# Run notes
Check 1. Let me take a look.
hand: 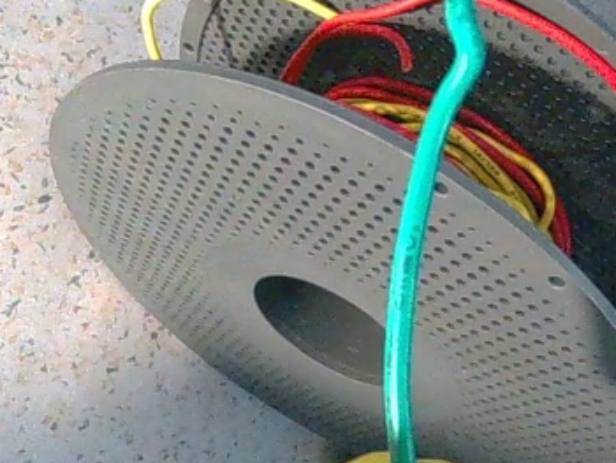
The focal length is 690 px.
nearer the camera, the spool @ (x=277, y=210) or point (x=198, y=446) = the spool @ (x=277, y=210)
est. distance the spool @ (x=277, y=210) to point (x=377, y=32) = 61mm
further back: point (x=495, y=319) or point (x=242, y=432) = point (x=242, y=432)
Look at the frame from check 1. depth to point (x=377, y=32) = 190mm
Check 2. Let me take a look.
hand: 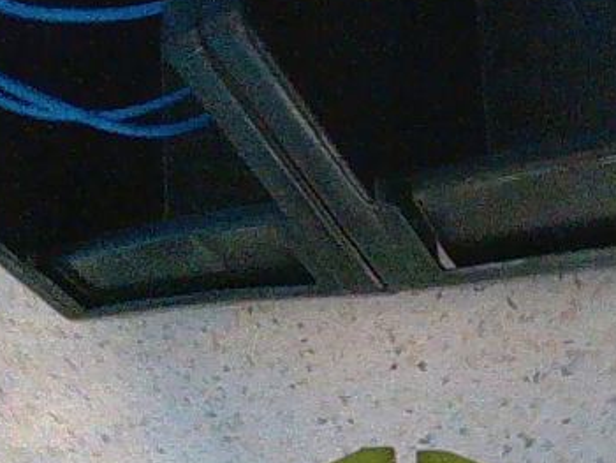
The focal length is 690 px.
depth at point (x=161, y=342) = 242mm
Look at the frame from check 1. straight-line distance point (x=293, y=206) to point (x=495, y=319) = 53mm
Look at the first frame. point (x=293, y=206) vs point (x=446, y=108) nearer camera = point (x=446, y=108)
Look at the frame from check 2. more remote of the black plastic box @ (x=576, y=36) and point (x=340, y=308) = point (x=340, y=308)
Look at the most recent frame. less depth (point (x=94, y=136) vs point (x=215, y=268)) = point (x=215, y=268)
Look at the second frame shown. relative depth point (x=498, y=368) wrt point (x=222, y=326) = -64mm
